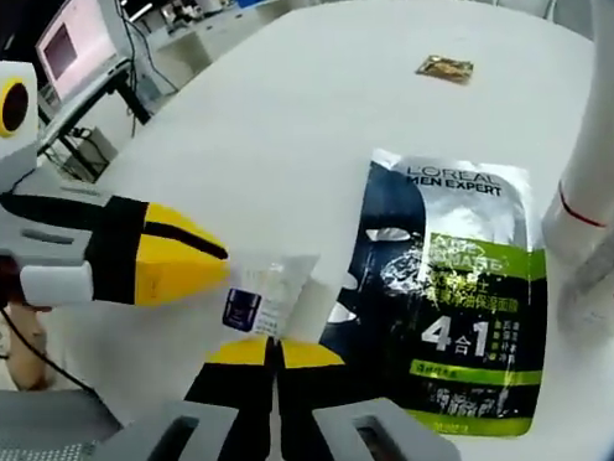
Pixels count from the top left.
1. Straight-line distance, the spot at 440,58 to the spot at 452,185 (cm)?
23.2
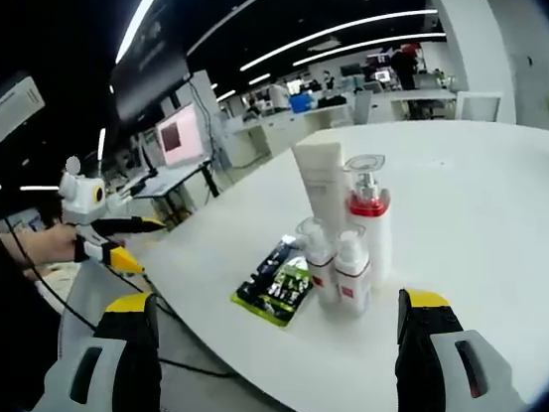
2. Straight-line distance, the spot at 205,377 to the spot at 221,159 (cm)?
424.4
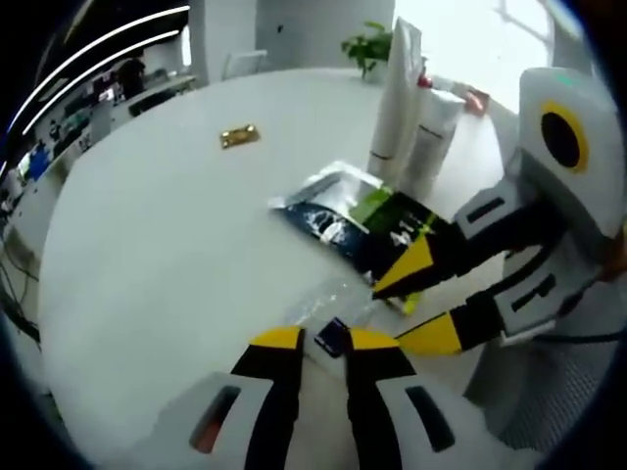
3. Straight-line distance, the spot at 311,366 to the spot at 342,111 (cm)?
46.7
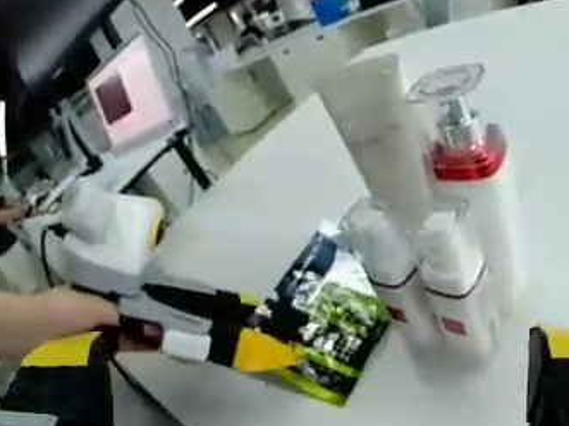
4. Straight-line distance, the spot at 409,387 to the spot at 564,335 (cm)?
16.1
